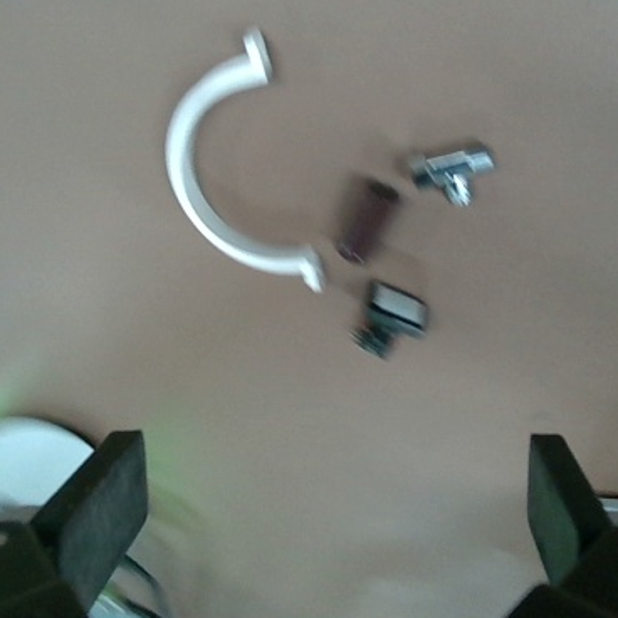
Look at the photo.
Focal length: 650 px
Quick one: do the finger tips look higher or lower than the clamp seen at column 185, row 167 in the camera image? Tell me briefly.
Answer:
The finger tips are lower in the camera image.
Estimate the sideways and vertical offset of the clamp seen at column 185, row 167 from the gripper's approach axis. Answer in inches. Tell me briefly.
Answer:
Shift 5.4 in left and 3.0 in up.
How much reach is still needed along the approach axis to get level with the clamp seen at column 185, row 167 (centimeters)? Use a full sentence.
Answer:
The forward offset of the clamp seen at column 185, row 167 from the gripper's fingertips along the tool axis is 33.6 cm.
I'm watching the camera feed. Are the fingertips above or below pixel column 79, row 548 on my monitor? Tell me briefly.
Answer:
The fingertips appear above pixel column 79, row 548 in the camera image.
